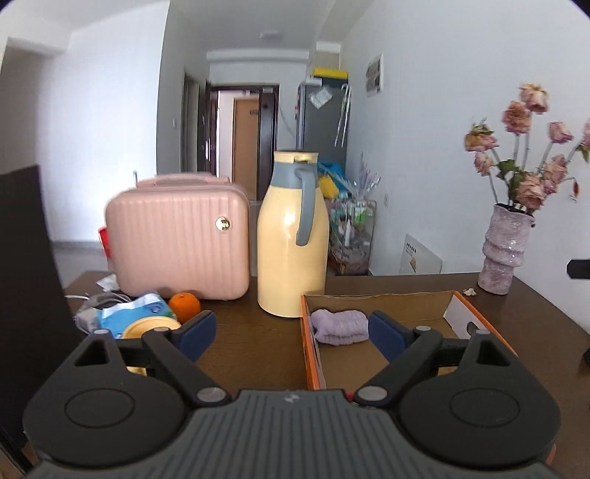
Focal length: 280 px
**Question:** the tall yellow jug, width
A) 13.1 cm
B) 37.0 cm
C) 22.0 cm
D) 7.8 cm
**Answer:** A

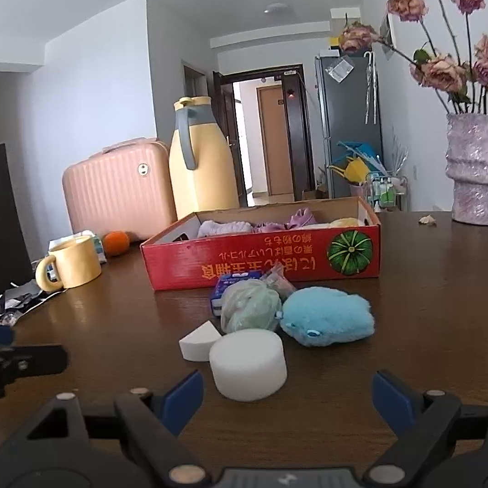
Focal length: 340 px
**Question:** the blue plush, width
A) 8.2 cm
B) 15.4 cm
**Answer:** A

